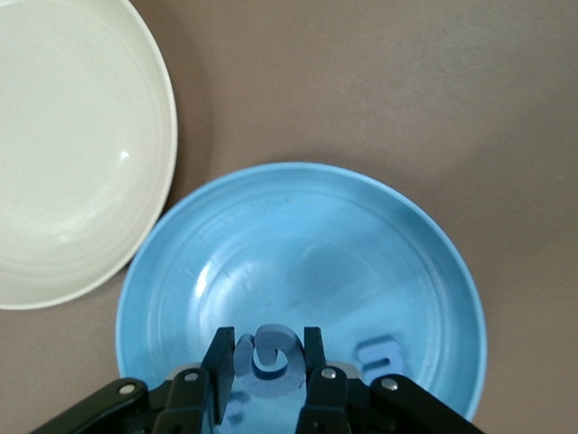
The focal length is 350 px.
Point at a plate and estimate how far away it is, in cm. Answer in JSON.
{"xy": [295, 246], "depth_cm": 20.5}
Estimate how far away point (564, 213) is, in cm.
19.6
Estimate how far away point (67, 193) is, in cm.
21.6
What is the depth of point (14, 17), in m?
0.21
